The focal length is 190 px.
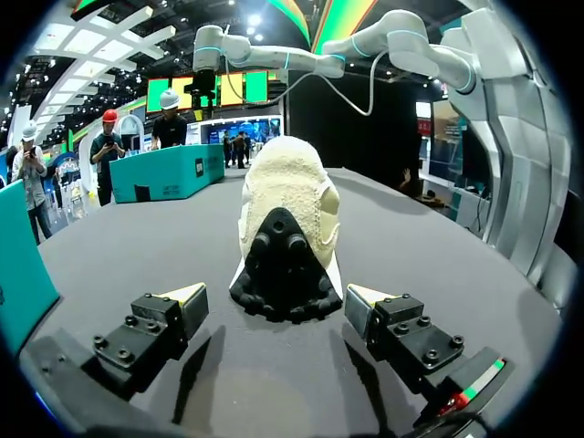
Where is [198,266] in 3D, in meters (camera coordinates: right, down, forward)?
(-0.094, 0.052, 0.189)

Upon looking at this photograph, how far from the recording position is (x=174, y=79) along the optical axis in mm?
3922

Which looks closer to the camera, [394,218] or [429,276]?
[429,276]

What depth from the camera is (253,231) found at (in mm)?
115

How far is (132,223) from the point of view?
0.303 metres

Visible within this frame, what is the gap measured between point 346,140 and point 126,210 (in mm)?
2208

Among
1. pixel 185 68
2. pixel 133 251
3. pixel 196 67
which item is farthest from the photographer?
pixel 185 68

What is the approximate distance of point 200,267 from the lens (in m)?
0.188

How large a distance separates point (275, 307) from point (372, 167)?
2.475 meters

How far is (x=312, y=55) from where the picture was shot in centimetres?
55.5

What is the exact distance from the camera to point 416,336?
5.0 centimetres

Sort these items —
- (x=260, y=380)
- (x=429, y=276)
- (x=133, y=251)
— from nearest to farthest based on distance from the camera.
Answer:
(x=260, y=380)
(x=429, y=276)
(x=133, y=251)

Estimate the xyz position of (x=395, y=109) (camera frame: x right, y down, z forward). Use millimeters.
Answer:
(1441, -1440, 1940)

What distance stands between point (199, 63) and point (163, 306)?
0.710 meters

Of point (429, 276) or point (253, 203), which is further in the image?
point (429, 276)

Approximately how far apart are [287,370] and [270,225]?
0.286ft

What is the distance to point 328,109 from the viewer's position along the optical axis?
190.9 cm

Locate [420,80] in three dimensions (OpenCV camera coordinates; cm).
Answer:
(351.2, -360.6, 312.5)

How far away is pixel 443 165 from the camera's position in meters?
3.475

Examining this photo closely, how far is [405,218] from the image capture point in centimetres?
31.0

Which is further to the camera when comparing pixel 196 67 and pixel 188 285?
pixel 196 67

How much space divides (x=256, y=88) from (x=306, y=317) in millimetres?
5858
